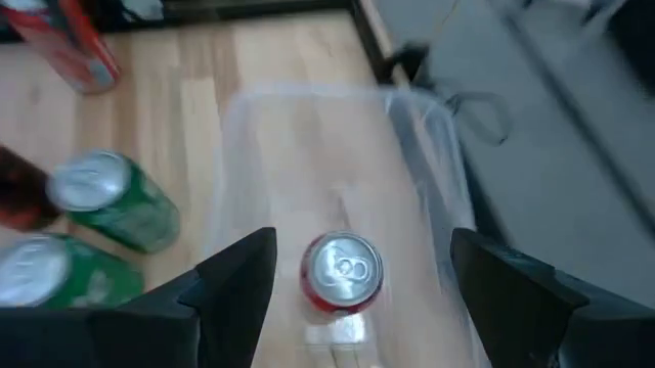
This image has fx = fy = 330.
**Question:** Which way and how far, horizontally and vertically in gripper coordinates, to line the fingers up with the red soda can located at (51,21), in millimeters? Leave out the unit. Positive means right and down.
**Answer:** (-305, -95)

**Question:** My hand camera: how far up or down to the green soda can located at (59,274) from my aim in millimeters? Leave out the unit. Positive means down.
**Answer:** 85

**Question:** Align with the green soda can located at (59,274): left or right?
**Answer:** left

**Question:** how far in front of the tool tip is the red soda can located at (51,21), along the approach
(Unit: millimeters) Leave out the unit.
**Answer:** 284

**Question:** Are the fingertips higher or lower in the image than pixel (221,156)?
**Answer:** lower

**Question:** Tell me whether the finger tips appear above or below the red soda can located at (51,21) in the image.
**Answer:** below

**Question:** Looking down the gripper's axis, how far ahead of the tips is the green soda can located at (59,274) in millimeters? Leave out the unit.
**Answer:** 97

